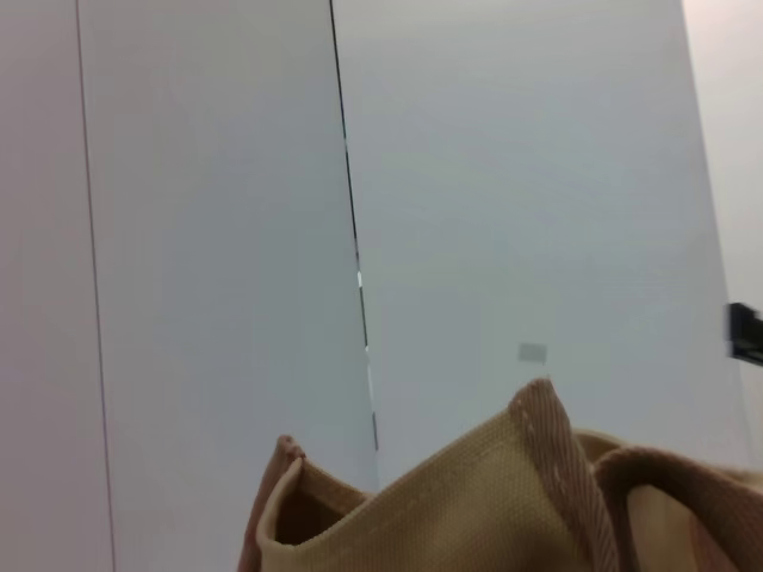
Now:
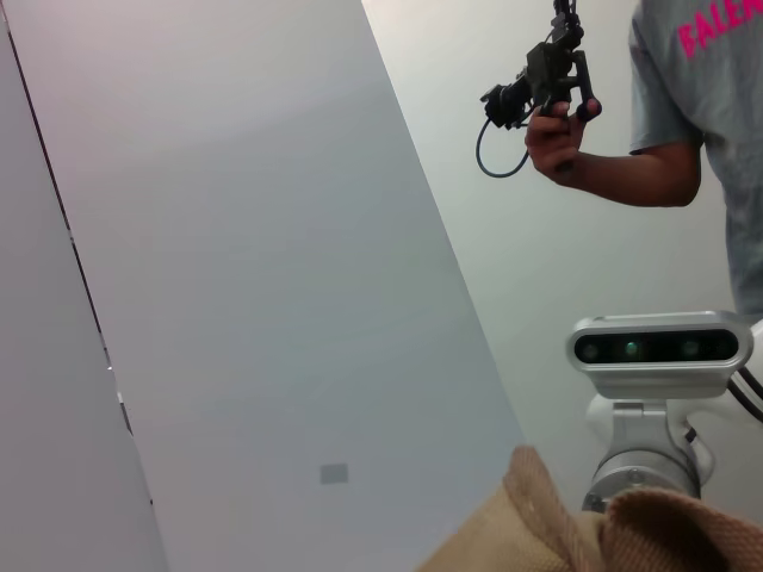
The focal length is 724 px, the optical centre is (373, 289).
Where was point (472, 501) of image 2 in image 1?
[667, 410]
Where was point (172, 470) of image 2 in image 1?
[388, 317]
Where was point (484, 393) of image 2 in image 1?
[705, 308]
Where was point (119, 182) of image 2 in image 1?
[390, 51]
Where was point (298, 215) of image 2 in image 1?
[548, 100]
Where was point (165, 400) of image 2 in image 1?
[392, 255]
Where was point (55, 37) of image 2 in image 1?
out of view
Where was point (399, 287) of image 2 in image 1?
[637, 186]
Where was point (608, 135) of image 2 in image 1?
out of view
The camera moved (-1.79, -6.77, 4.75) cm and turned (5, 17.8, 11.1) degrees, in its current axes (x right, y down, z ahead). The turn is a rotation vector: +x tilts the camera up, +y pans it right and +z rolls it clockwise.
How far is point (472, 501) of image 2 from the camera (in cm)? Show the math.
Match in image 1: (667, 410)
Lens distortion: small
Corrected for the turn = (667, 410) rotated by (-5, -17.8, -11.1) degrees = (453, 430)
Shift in y = 430 − 501 = -71 px
Pixels from centre = 430 − 289 = 141 px
Depth = (focal length × move down − pixels from centre × move ahead) ÷ shift = (724 × (-6.77) − 141 × 4.75) ÷ (-71) = (-4901.48 − 669.75) ÷ (-71) = -5571.23 ÷ (-71) = 78.5 cm
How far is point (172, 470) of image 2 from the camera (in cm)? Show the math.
Match in image 1: (388, 317)
Lens distortion: small
Corrected for the turn = (388, 317) rotated by (-5, -17.8, -11.1) degrees = (169, 402)
Shift in y = 402 − 470 = -68 px
Pixels from centre = 402 − 289 = 113 px
Depth = (focal length × move down − pixels from centre × move ahead) ÷ shift = (724 × (-6.77) − 113 × 4.75) ÷ (-68) = (-4901.48 − 536.75) ÷ (-68) = -5438.23 ÷ (-68) = 80.0 cm
